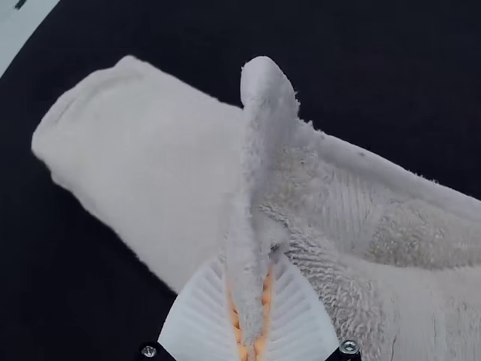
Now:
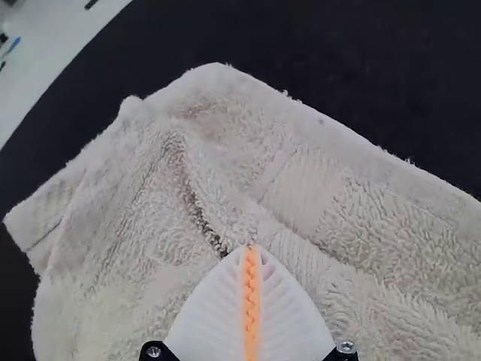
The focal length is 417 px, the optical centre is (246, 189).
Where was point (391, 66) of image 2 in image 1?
[225, 27]
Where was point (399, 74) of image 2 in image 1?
[229, 31]
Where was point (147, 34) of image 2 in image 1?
[76, 24]
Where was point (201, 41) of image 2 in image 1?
[115, 26]
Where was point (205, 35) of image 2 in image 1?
[117, 21]
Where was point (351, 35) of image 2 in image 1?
[205, 12]
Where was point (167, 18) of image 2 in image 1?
[90, 11]
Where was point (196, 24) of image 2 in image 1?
[110, 14]
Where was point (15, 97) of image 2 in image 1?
out of view
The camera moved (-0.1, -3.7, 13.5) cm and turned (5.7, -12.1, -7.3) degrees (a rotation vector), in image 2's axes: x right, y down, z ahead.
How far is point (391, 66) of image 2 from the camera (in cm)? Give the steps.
Match in image 1: (225, 27)
Lens distortion: too large to triangulate
Depth by eye ≈ 15.6 cm
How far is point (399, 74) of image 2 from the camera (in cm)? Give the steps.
Match in image 1: (229, 31)
Lens distortion: too large to triangulate
Depth by eye ≈ 15.1 cm
